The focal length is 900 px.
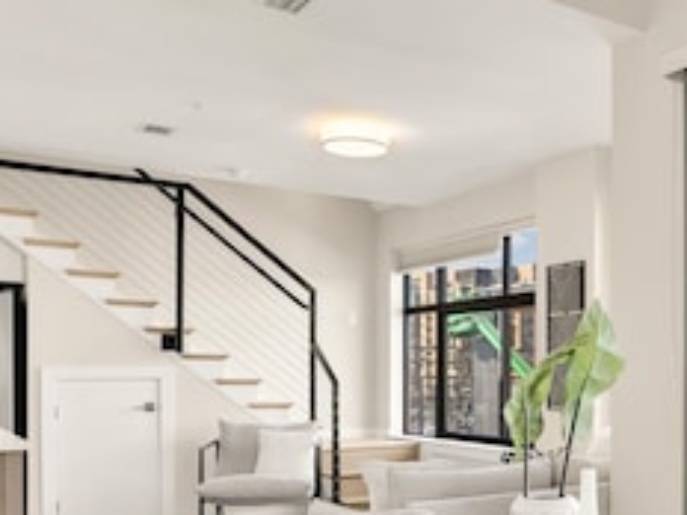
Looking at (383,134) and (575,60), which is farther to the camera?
(383,134)

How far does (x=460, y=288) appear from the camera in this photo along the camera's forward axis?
7861 millimetres

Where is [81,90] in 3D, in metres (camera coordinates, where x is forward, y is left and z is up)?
(5.67, 1.36, 0.89)

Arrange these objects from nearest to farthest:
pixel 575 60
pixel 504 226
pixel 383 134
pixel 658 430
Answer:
pixel 658 430
pixel 575 60
pixel 383 134
pixel 504 226

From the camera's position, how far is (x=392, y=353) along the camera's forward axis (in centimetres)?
843

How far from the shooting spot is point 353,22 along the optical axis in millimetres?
4254

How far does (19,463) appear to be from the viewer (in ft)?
13.8

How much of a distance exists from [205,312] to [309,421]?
1264 mm

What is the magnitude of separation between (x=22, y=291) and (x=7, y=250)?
12.0 inches

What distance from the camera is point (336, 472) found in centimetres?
682

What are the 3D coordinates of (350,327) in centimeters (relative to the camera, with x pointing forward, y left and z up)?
(854, -11, -66)

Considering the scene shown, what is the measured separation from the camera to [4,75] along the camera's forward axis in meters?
5.48

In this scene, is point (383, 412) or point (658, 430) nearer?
point (658, 430)

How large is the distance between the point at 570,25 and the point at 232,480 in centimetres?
402

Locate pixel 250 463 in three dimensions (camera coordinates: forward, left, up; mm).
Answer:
(7067, 665, -1574)

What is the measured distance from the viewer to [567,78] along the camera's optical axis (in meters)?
4.72

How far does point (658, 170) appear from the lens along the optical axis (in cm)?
379

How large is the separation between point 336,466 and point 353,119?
261 cm

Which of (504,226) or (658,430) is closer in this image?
(658,430)

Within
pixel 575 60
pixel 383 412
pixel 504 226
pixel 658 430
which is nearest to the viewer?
pixel 658 430

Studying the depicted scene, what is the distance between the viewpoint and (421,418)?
26.7ft

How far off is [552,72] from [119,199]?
4.29 meters

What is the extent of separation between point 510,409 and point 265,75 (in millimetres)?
2979
